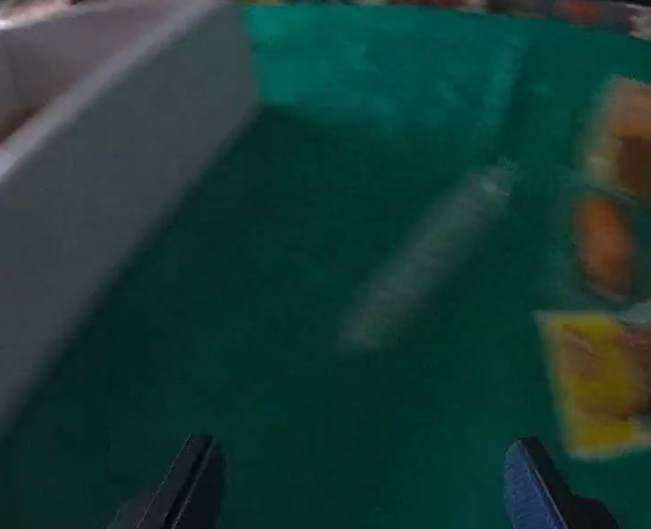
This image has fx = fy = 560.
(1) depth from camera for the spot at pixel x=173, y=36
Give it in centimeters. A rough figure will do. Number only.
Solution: 30
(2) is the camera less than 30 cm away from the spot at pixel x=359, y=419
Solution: yes
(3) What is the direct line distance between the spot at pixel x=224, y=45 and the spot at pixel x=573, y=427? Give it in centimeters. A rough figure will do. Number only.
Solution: 31
